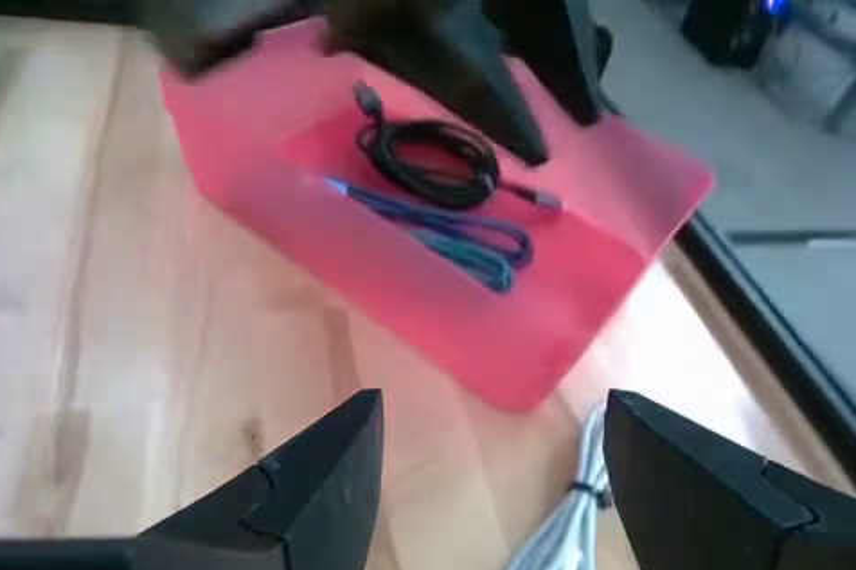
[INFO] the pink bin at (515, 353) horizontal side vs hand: right
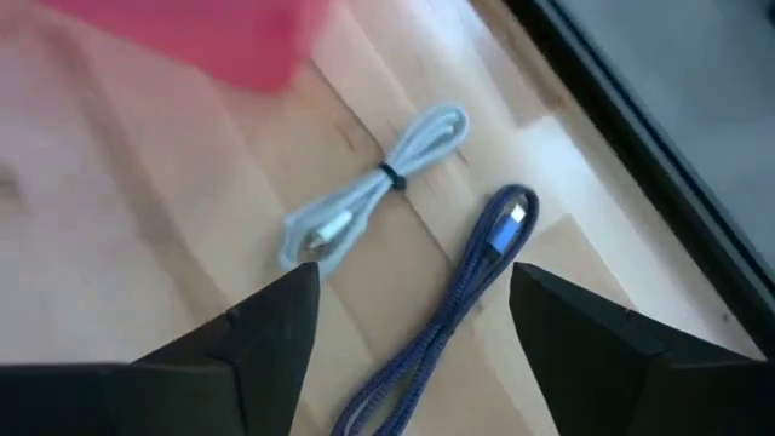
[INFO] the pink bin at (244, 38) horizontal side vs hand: left
